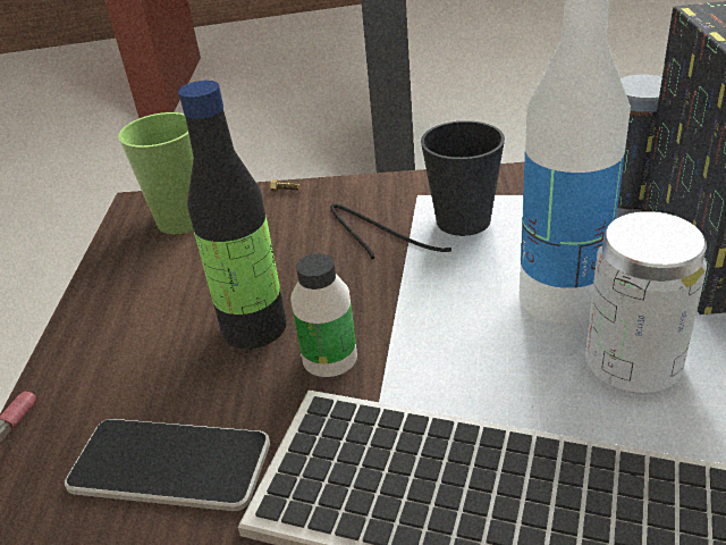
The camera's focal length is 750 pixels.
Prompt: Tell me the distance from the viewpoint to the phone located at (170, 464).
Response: 55.4 centimetres

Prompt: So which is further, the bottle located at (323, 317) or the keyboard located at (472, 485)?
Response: The bottle

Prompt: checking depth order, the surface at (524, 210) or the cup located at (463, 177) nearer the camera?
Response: The surface at (524, 210)

